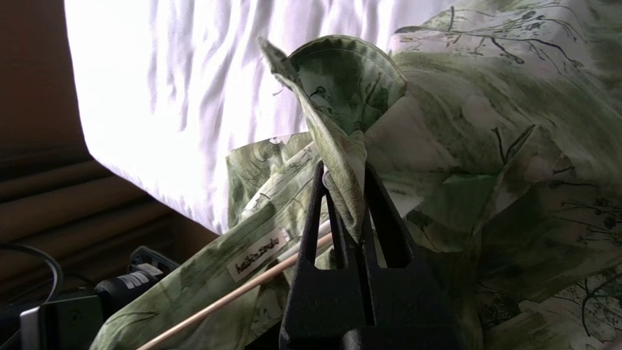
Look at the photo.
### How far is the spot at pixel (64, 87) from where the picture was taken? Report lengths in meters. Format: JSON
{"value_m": 1.282}

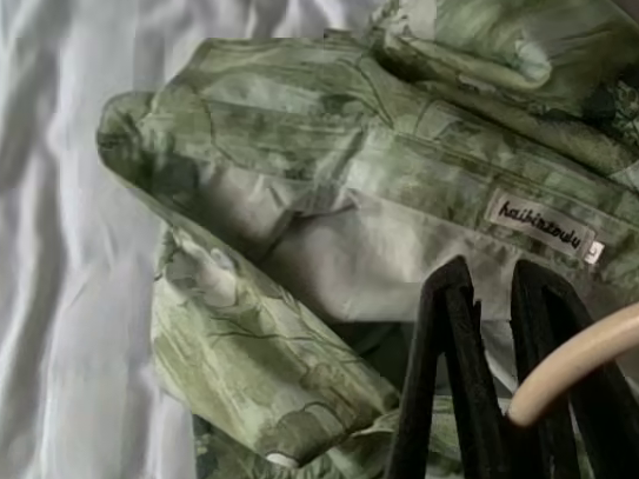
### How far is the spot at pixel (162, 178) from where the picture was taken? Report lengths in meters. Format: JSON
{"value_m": 0.374}

